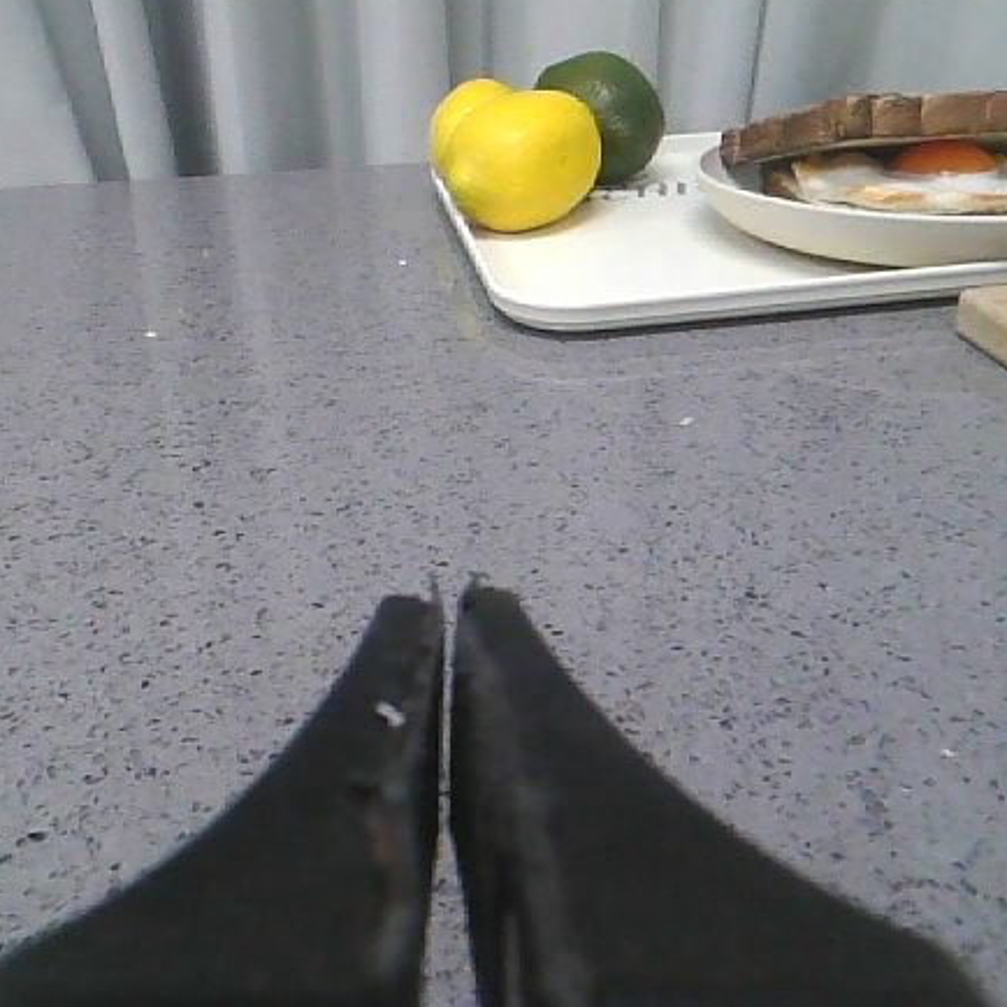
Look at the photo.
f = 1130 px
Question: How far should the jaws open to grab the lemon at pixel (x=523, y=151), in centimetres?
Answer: about 7.5 centimetres

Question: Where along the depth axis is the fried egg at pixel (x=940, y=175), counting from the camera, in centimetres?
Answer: about 48.7 centimetres

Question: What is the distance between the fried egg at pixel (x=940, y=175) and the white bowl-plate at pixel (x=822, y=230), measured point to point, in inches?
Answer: about 3.0 inches

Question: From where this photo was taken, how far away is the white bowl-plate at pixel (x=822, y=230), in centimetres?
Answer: about 45.0 centimetres

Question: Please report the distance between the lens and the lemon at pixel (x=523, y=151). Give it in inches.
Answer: about 20.1 inches

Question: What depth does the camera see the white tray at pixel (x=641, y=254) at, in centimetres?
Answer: about 50.4 centimetres

